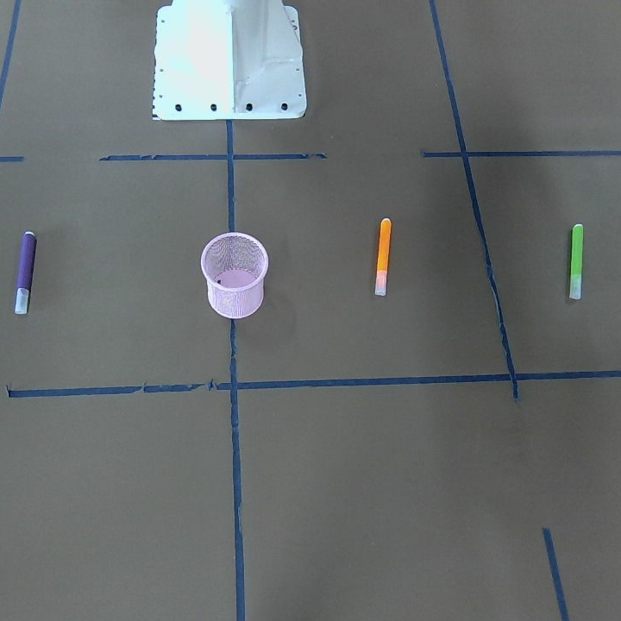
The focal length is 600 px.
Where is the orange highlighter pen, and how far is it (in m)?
(384, 257), 0.921 m
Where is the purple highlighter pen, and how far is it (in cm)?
(28, 247), 90.1 cm
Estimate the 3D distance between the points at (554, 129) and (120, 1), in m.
0.836
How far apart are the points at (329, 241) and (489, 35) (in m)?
0.561
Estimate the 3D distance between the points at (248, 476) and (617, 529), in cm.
48.7
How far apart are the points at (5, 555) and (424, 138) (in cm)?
89.2
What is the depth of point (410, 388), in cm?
84.5
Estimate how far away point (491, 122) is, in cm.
105.8
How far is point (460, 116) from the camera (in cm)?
105.9
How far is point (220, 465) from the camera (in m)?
0.788
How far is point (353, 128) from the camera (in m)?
1.029
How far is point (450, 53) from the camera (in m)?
1.118
